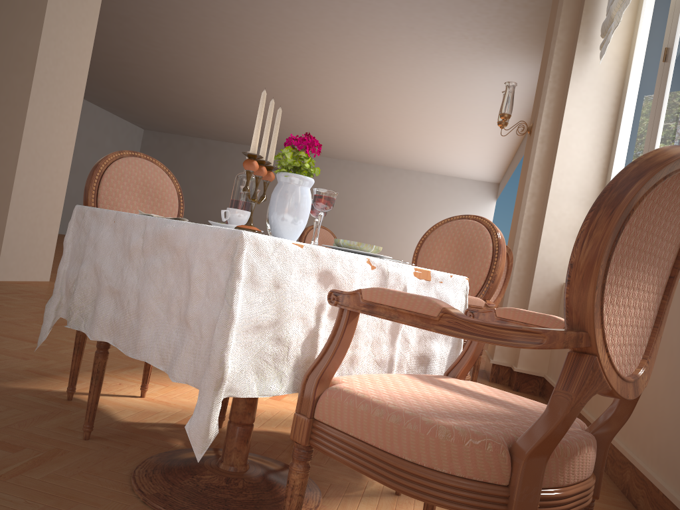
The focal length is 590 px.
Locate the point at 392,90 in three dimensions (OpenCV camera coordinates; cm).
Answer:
(99, -320, 1099)

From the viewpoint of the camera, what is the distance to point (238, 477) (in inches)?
60.2

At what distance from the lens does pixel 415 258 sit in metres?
2.36

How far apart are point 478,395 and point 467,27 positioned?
744cm

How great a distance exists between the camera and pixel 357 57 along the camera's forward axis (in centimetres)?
959

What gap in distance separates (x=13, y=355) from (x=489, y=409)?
87.8 inches

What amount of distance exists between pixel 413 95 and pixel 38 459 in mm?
10432

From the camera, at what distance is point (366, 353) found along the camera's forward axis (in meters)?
1.34

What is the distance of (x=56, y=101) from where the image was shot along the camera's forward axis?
5.09 meters

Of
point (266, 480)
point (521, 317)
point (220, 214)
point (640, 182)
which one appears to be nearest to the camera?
point (640, 182)

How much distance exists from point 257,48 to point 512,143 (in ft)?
20.4

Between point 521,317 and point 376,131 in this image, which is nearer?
point 521,317

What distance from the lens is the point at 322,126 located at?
1501cm

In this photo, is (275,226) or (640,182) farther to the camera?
(275,226)

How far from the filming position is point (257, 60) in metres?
10.7

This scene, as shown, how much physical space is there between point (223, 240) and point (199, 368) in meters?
0.24

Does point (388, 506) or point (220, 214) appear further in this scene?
point (220, 214)

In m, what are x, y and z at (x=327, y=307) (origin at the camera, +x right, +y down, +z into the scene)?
(-0.03, 0.09, 1.22)

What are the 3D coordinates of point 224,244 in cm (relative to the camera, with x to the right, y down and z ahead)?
(-21, -3, 109)

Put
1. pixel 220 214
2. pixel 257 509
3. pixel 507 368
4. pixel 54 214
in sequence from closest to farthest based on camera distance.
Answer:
1. pixel 257 509
2. pixel 507 368
3. pixel 54 214
4. pixel 220 214

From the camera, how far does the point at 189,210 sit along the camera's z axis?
2018cm

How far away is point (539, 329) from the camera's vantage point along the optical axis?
0.85 metres

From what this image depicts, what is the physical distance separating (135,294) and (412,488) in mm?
727
